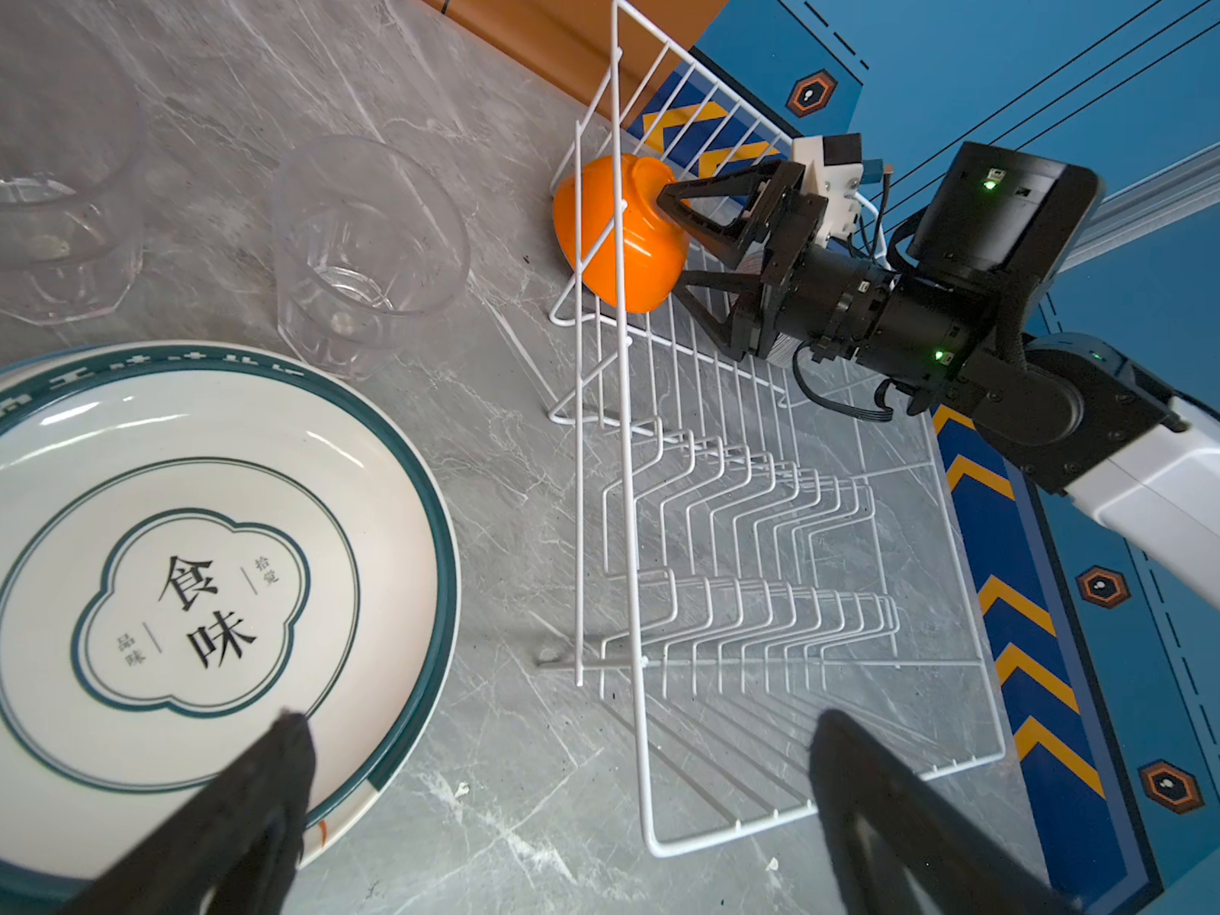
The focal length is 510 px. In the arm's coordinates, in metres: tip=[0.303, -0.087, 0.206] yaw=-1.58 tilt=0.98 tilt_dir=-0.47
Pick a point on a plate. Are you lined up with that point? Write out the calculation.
Plate: at (155, 554)
Spot straight below the gripper: (355, 702)
Offset right in the picture ~ -0.080 m
Offset up in the picture ~ 0.052 m
Picture right, in the arm's axes = (cos(yaw), sin(yaw)) = (cos(-1.58), sin(-1.58)) = (-0.009, -1.000)
Picture up, in the arm's axes = (-sin(yaw), cos(yaw)) = (1.000, -0.009)
Move = offset right * picture right + offset up * picture up = -0.080 * (-0.009, -1.000) + 0.052 * (1.000, -0.009) = (0.053, 0.080) m
Goal = tip + move = (0.303, -0.087) + (0.053, 0.080) = (0.356, -0.007) m
Length of the move = sqrt(0.053**2 + 0.080**2) = 0.096 m
Lined up (within 0.02 m)? 0.096 >= 0.02, so no
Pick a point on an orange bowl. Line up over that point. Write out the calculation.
Orange bowl: at (653, 236)
Spot straight below the gripper: (355, 702)
Offset right in the picture ~ 0.159 m
Offset up in the picture ~ 0.282 m
Picture right, in the arm's axes = (cos(yaw), sin(yaw)) = (cos(-1.58), sin(-1.58)) = (-0.009, -1.000)
Picture up, in the arm's axes = (-sin(yaw), cos(yaw)) = (1.000, -0.009)
Move = offset right * picture right + offset up * picture up = 0.159 * (-0.009, -1.000) + 0.282 * (1.000, -0.009) = (0.281, -0.162) m
Goal = tip + move = (0.303, -0.087) + (0.281, -0.162) = (0.584, -0.249) m
Length of the move = sqrt(0.281**2 + (-0.162)**2) = 0.324 m
Already lined up (within 0.02 m)? 0.324 >= 0.02, so no
